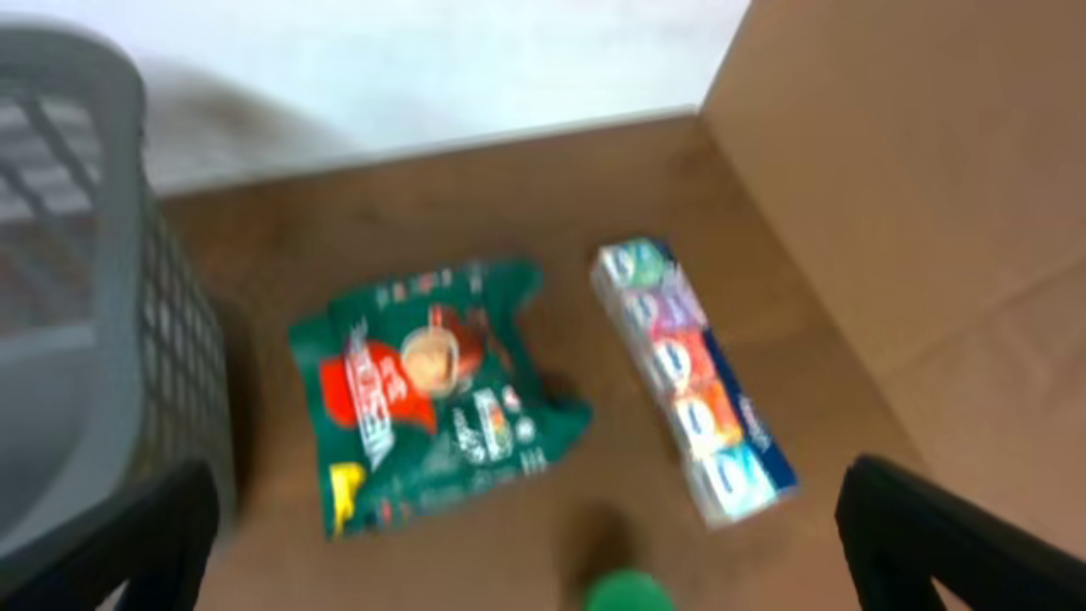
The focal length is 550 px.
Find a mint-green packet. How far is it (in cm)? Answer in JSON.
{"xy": [438, 421], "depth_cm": 41.5}
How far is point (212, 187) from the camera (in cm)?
59.5
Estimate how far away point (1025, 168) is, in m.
0.407
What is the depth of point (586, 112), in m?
0.695
